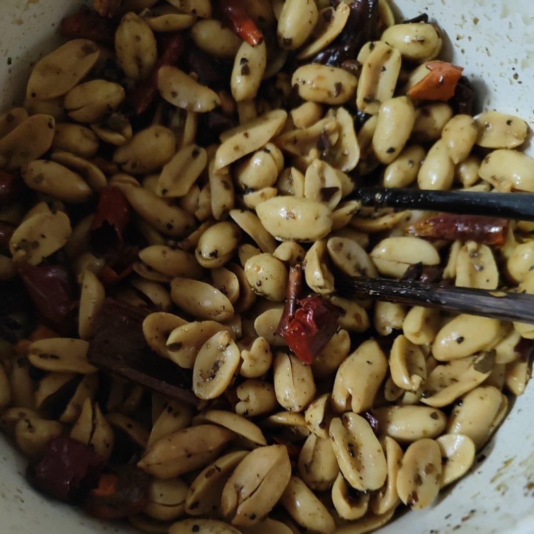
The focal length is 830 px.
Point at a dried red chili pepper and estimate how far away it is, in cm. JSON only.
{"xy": [462, 228], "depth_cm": 20.8}
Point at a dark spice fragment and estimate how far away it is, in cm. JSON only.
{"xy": [134, 352], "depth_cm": 20.0}
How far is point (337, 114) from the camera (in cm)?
22.5
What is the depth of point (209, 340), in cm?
20.1
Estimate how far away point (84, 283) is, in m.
0.20
